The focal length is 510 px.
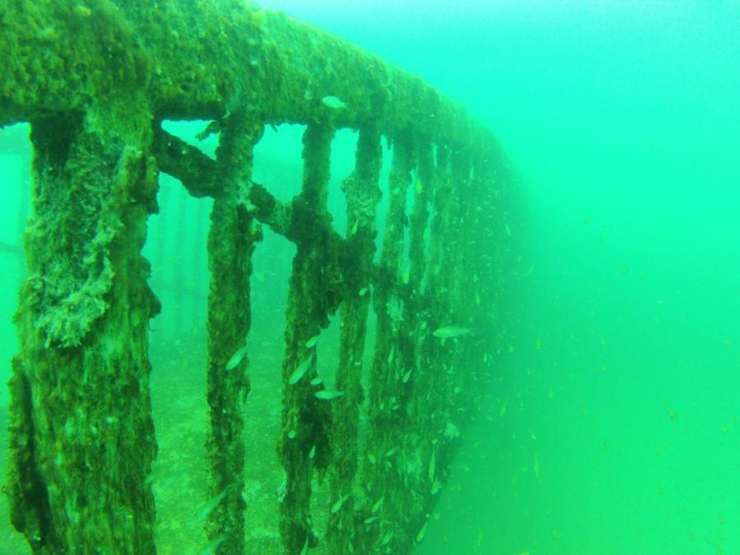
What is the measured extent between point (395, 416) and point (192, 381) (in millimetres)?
6953

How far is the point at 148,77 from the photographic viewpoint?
80.6 inches

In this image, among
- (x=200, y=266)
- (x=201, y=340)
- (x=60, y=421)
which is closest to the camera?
(x=60, y=421)

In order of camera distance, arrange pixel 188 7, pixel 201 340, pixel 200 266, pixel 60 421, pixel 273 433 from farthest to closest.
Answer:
1. pixel 200 266
2. pixel 201 340
3. pixel 273 433
4. pixel 188 7
5. pixel 60 421

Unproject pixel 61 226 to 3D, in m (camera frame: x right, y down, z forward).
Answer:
(-1.12, -0.18, 1.84)

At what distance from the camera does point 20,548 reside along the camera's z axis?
5695 millimetres

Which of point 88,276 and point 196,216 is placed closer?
point 88,276

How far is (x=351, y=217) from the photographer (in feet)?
13.1

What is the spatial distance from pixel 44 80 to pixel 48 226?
1.67ft

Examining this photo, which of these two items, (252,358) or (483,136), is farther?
(252,358)

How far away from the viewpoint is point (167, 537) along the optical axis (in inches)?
209

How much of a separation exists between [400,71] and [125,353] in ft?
11.9

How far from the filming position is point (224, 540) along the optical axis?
2668 millimetres

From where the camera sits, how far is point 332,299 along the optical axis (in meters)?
3.40

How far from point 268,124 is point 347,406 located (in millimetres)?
2090

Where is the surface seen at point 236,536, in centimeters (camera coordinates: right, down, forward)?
(-71, 137, 270)

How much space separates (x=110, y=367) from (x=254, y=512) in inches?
165

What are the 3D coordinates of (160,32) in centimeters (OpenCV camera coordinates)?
(-87, -102, 212)

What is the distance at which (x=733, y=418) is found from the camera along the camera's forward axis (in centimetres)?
1603

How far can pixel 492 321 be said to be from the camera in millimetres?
10797

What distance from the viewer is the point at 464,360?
8164 millimetres

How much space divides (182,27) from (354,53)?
1767 millimetres

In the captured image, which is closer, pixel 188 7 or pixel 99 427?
pixel 99 427
